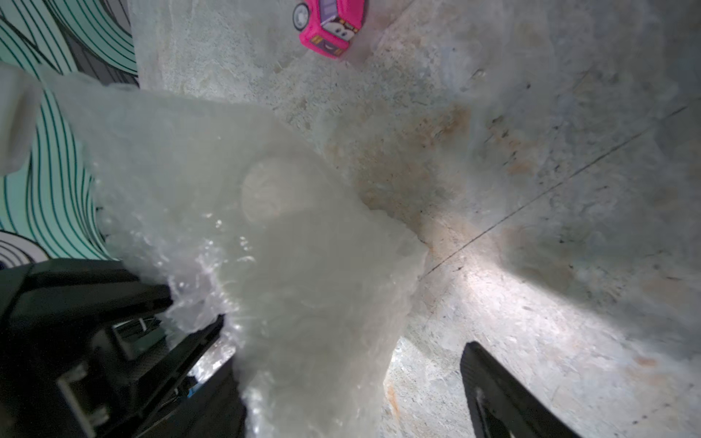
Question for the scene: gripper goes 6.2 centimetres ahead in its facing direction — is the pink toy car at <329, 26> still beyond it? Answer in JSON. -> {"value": true}
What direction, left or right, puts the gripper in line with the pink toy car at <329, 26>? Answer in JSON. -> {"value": "left"}
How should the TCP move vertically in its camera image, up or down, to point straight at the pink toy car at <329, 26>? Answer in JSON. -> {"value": "up"}
